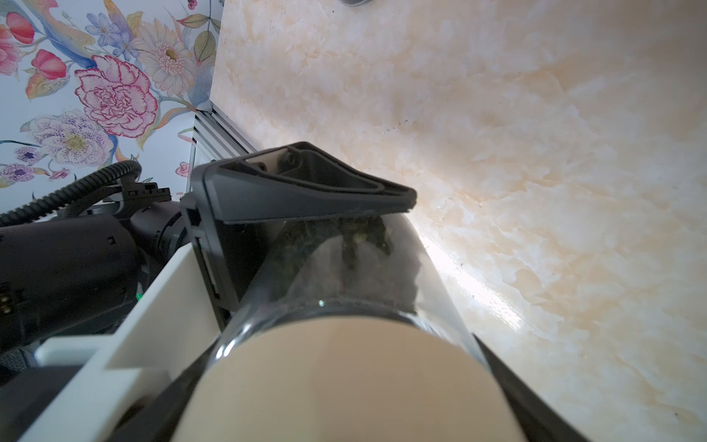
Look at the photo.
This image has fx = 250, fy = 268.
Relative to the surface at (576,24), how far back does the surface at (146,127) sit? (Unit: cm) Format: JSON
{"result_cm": 36.2}
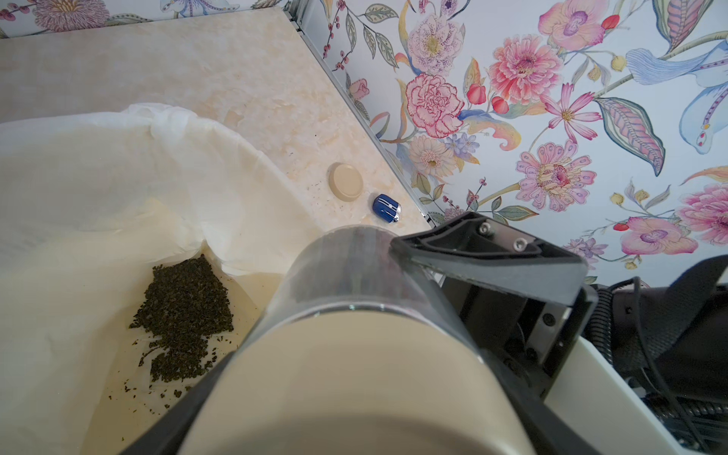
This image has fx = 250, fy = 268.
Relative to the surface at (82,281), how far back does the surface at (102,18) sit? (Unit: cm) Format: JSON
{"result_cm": 18.0}
